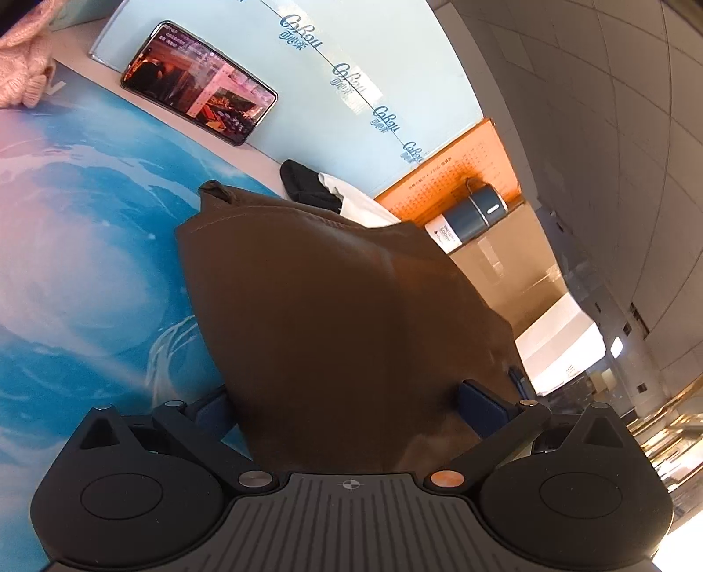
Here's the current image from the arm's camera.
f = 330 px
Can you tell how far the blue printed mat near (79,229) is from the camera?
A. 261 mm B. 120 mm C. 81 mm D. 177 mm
B
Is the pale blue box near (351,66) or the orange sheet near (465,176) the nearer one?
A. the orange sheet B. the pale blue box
B
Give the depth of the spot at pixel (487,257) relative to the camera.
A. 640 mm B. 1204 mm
A
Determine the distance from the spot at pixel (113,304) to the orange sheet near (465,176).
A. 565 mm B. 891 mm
A
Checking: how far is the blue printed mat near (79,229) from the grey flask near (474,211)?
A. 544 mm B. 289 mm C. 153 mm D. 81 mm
A
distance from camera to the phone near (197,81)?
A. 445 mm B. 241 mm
B
